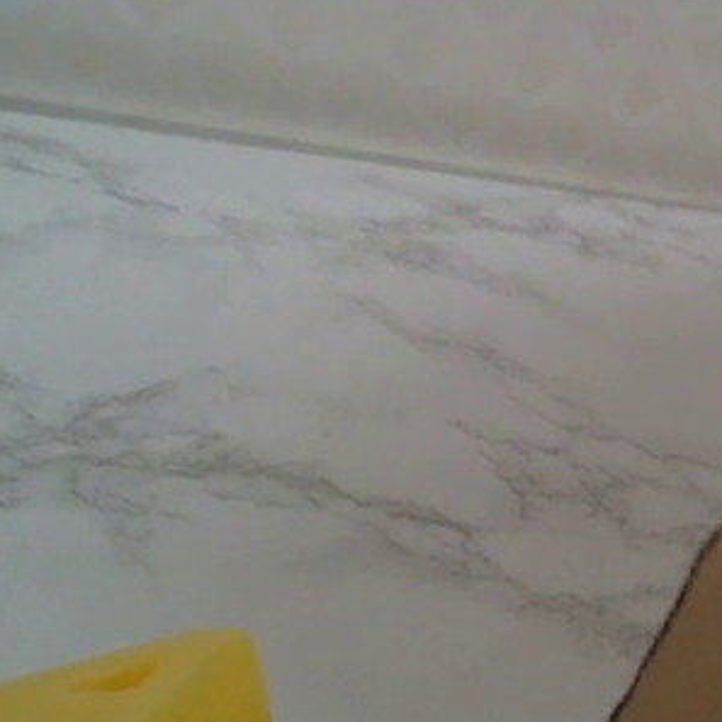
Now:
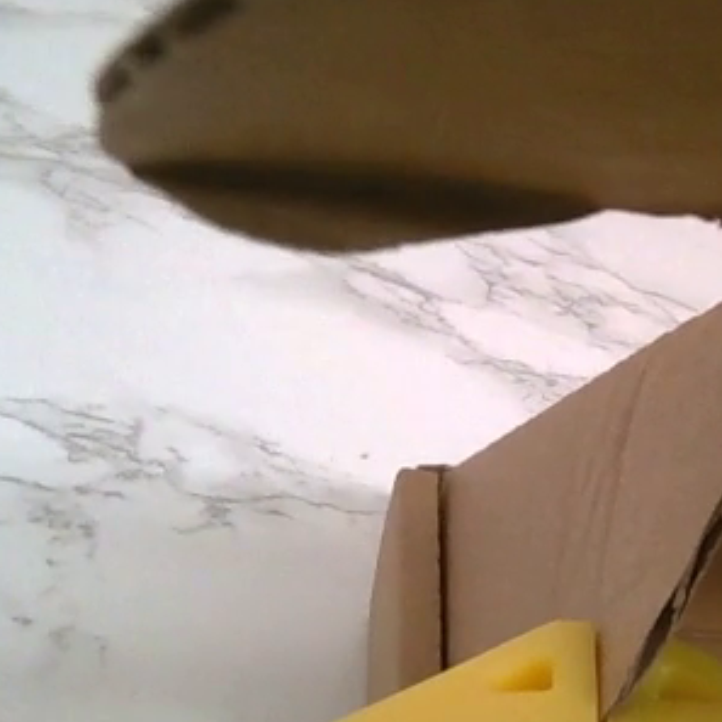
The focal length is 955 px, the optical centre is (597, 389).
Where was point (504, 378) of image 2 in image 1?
[557, 619]
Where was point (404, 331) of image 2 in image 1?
[456, 588]
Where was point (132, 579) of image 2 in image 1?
out of view
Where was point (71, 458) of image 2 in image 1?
out of view
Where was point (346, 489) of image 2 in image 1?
out of view
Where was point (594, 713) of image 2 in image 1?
moved
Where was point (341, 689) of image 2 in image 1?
out of view
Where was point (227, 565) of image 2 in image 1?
out of view
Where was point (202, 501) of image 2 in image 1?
out of view
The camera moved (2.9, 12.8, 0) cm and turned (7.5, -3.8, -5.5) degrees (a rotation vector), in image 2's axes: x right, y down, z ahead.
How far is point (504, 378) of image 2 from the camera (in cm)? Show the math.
Match in image 1: (557, 619)
Lens distortion: small
Without the rotation = (557, 619) rotated by (-7.5, 3.8, 5.5) degrees = (591, 754)
Disparity in y = 754 − 378 = 376 px
Pixels from centre = 754 − 389 = 365 px
Depth = (focal length × move down − pixels from centre × move ahead) ÷ disparity = (955 × 12.8 − 365 × 0) ÷ 376 = (12224 − 0) ÷ 376 = 12224 ÷ 376 = 32.5 cm
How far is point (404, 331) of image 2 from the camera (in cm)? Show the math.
Match in image 1: (456, 588)
Lens distortion: small
Without the rotation = (456, 588) rotated by (-7.5, 3.8, 5.5) degrees = (491, 708)
Disparity in y = 708 − 331 = 377 px
Pixels from centre = 708 − 389 = 319 px
Depth = (focal length × move down − pixels from centre × move ahead) ÷ disparity = (955 × 12.8 − 319 × 0) ÷ 377 = (12224 − 0) ÷ 377 = 12224 ÷ 377 = 32.4 cm
